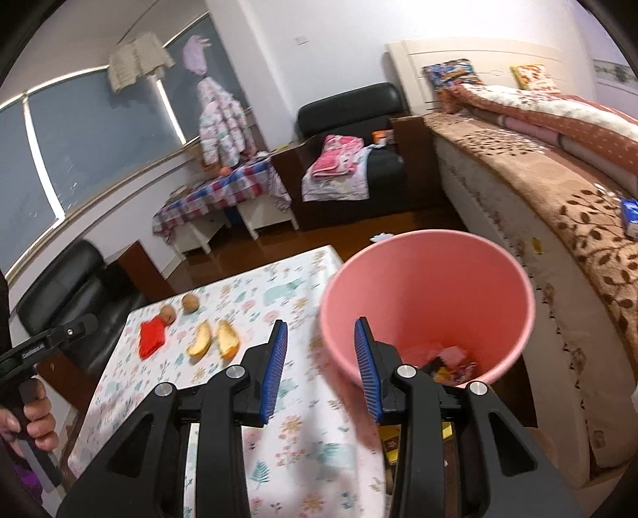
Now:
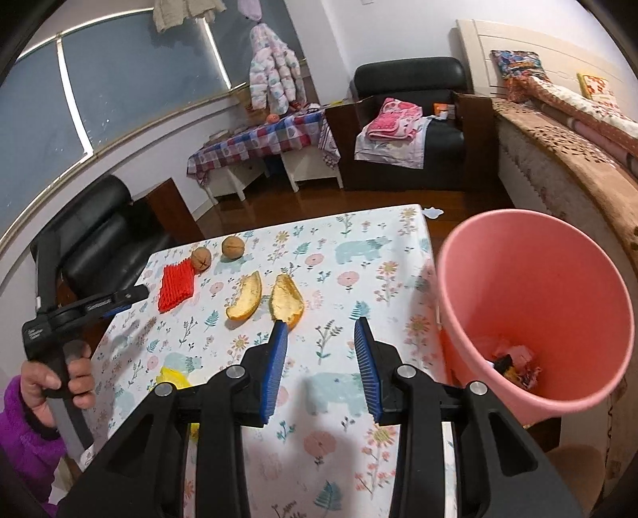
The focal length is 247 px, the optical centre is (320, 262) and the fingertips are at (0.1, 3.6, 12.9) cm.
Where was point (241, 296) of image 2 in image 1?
[198, 339]
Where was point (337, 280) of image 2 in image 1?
[264, 318]
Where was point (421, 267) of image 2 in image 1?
[321, 299]
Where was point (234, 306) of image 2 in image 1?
[193, 347]
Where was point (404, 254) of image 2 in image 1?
[310, 291]
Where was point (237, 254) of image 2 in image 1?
[193, 307]
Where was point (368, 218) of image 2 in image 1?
[288, 265]
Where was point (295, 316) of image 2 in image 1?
[233, 349]
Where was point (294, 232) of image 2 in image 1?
[234, 284]
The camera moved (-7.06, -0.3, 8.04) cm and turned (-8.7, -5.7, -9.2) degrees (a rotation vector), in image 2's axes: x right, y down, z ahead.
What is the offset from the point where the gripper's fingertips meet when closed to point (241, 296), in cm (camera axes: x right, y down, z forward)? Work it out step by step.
Same point in image 1: (198, 339)
Lens distortion: too large to triangulate
Depth ~ 26.8 cm
Right of the camera ~ -9.0 cm
Down from the camera ~ 3.8 cm
Offset = (right, down, depth) - fingertips = (-9.0, 3.8, 26.8) - (0.1, 3.6, 12.9) = (-9.1, 0.2, 13.9) cm
If I closed now, would that point be between the fingertips? no
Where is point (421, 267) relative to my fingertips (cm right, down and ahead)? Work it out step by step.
Same point in image 1: (321, 299)
Lens distortion: too large to triangulate
Depth ~ 23.2 cm
Right of the camera ~ 10.1 cm
Down from the camera ~ 0.5 cm
Offset = (right, down, depth) - fingertips = (10.1, 0.5, 23.2) - (0.1, 3.6, 12.9) = (10.0, -3.1, 10.3) cm
If I closed now, would that point be between the fingertips? no
